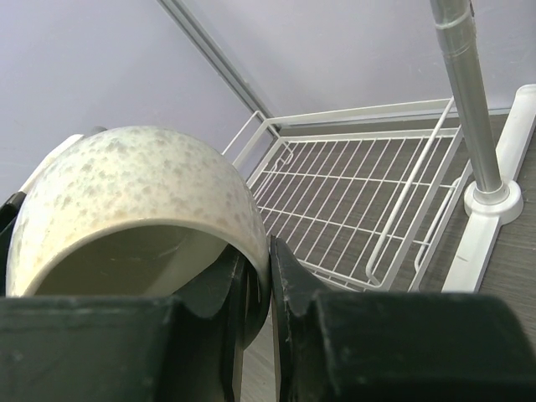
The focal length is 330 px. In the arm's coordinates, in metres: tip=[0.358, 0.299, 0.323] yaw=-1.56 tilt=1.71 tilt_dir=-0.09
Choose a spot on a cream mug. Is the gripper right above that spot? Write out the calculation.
Cream mug: pixel (136, 207)
Where the gripper would land: (258, 244)
Offset right in the picture ~ -0.002 m
Offset up in the picture ~ -0.028 m (as if seen from straight overhead; perspective puts the point's pixel above the landing spot)
Picture right, in the arm's axes = (cos(yaw), sin(yaw)) = (cos(-1.56), sin(-1.56)) = (0.011, -1.000)
Picture up, in the arm's axes = (-sin(yaw), cos(yaw)) = (1.000, 0.011)
Move = offset right * picture right + offset up * picture up = -0.002 * (0.011, -1.000) + (-0.028) * (1.000, 0.011) = (-0.028, 0.002) m
Target = tip + move = (0.358, 0.299) + (-0.028, 0.002) = (0.330, 0.301) m
Distance to move = sqrt((-0.028)**2 + 0.002**2) = 0.028 m
Lined up (within 0.02 m)? 0.028 >= 0.02, so no
